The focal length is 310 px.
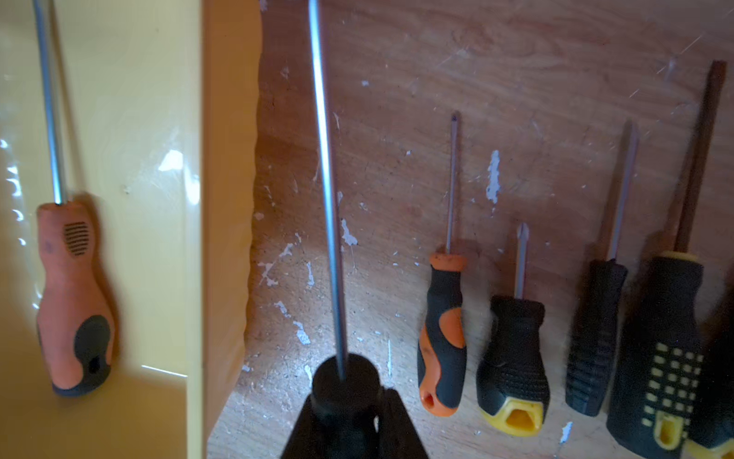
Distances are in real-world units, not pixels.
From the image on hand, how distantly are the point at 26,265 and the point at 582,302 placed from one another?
0.318m

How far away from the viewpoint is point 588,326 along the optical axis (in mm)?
165

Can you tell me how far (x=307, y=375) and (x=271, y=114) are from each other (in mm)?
153

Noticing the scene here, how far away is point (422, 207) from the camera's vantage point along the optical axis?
18.5cm

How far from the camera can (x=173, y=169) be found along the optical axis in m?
0.150

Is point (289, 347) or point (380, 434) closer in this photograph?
point (380, 434)

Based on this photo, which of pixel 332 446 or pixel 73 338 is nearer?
pixel 332 446

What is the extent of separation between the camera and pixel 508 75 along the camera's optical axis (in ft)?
0.593

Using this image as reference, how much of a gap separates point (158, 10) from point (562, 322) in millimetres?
249

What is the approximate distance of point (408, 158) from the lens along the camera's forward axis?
185mm

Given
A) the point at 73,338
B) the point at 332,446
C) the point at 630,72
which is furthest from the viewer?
the point at 630,72

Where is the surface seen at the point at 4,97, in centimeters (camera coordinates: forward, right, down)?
(14.6, -18.1, -6.1)

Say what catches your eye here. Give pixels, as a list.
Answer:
- black screwdriver (326, 178)

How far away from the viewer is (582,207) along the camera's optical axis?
0.178 metres

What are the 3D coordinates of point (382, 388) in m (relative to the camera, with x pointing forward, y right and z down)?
(0.078, 0.004, 0.038)

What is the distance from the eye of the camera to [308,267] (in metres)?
0.190

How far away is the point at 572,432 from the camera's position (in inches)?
7.05

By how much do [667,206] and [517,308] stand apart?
10.0 centimetres
